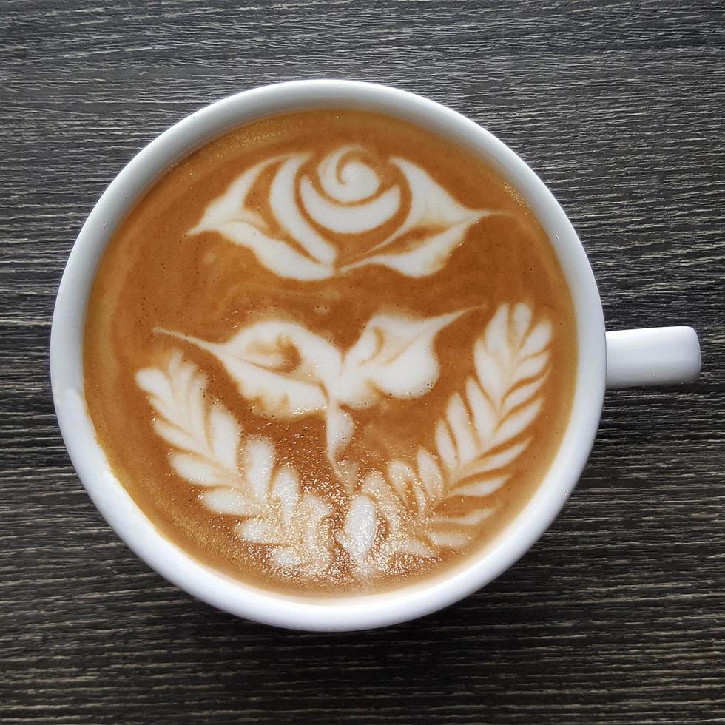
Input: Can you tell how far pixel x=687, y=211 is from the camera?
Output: ~9.7 in
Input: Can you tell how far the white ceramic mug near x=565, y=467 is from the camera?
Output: ~8.5 in
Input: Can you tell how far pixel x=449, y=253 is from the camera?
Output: ~8.4 in
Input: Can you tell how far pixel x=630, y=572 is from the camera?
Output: ~9.6 in
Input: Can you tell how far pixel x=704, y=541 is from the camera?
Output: ~9.6 in
